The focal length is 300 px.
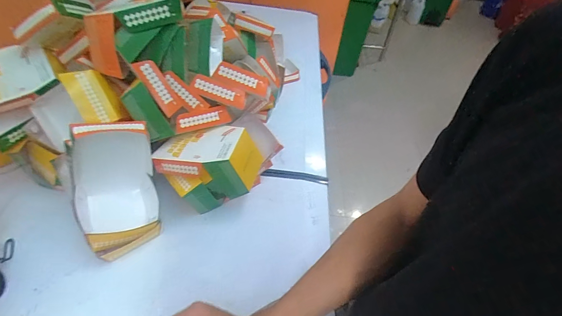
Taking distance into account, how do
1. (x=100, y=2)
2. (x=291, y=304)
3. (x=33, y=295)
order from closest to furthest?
1. (x=291, y=304)
2. (x=33, y=295)
3. (x=100, y=2)

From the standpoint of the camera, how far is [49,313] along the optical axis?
477mm

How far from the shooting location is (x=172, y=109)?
54.0 cm

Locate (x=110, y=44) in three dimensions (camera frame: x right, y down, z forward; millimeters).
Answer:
(-280, -187, 487)

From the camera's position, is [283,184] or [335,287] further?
[283,184]

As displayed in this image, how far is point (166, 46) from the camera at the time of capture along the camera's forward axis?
0.537m

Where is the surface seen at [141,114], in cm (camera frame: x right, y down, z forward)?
(-24.2, -7.5, 51.2)

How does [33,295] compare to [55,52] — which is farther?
[55,52]

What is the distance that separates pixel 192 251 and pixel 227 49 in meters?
0.447

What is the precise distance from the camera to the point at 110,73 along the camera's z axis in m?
0.518

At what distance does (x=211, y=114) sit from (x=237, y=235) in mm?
254

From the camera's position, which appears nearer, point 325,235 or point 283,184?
point 325,235

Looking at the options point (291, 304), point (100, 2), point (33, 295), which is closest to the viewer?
point (291, 304)

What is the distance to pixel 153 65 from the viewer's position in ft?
1.681

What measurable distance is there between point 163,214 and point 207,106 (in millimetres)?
234

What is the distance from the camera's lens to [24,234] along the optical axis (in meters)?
0.554

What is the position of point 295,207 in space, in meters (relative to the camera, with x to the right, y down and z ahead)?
(0.032, 0.112, 0.669)

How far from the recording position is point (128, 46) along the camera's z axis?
506mm

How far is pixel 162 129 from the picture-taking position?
536mm

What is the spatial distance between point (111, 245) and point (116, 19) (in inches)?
14.65

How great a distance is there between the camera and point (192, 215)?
615mm

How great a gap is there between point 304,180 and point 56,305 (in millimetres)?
521

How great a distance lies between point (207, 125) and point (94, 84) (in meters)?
0.194
